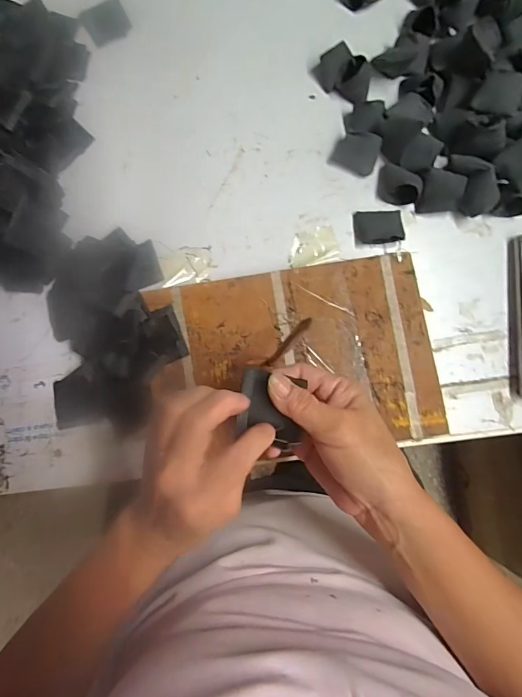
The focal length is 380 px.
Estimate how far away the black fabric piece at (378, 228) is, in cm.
39.3
